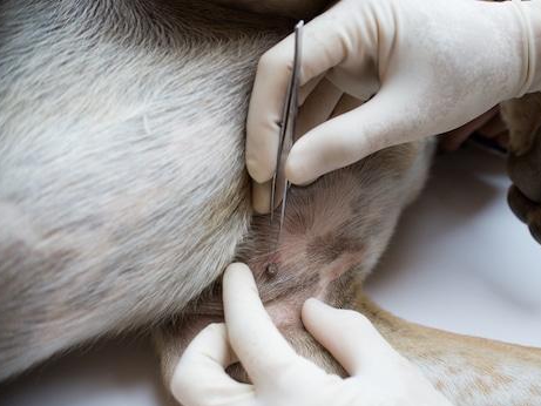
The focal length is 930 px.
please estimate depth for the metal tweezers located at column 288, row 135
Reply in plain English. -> The camera sees the metal tweezers located at column 288, row 135 at a depth of 44.4 cm.
